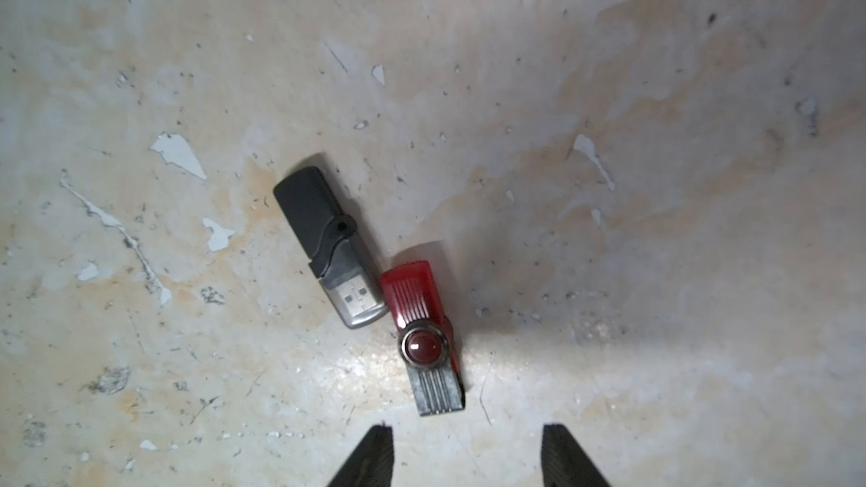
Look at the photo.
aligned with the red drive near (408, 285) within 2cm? No.
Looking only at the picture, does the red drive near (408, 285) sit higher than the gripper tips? Yes.
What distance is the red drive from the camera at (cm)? Close to 11.5cm.
